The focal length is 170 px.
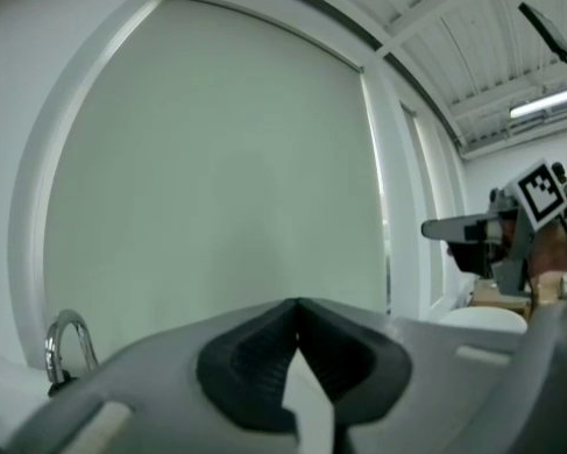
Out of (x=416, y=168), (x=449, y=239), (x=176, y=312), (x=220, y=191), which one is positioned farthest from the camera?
(x=416, y=168)

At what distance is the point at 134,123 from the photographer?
0.39 metres

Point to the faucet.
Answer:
(54, 349)

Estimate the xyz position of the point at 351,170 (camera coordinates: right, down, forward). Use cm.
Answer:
(33.3, -27.7, 80.3)

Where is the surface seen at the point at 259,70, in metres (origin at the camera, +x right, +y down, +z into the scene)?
(-0.120, -0.720, 0.631)

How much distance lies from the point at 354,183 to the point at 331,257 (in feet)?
1.28

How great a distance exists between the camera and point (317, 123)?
2.436 feet

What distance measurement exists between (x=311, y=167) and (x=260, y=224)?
33.0 centimetres

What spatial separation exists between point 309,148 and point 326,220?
317 mm

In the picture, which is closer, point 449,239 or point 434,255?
point 449,239

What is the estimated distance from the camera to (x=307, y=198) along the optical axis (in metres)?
0.66

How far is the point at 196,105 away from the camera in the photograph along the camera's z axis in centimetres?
48.8

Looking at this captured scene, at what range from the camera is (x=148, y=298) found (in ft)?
1.24

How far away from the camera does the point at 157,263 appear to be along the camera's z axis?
1.317 ft

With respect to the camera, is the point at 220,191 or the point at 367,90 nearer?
the point at 220,191

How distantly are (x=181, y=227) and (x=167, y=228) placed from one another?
0.04 metres

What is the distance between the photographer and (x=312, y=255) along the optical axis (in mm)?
639

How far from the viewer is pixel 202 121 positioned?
495 millimetres
